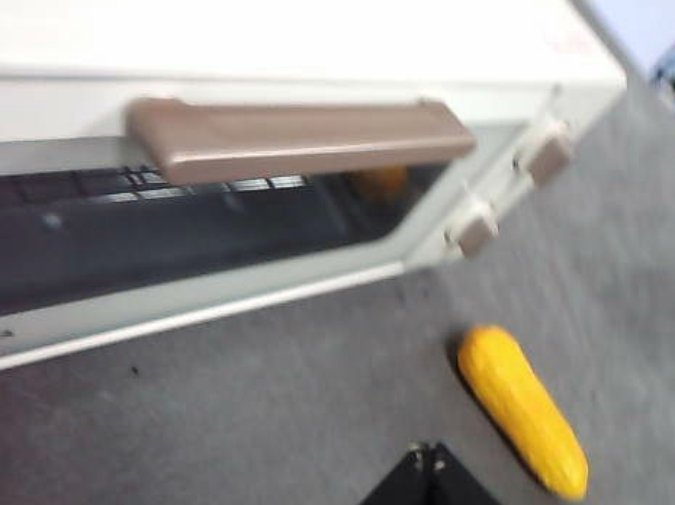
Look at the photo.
Prompt: For the corn to be deleted by the crop, which half of the frame should be trimmed off, right or left?
Response: right

Prompt: Would the left arm have the shorter reach to the corn, if arms stood at the photo's left and right edges?
Response: no

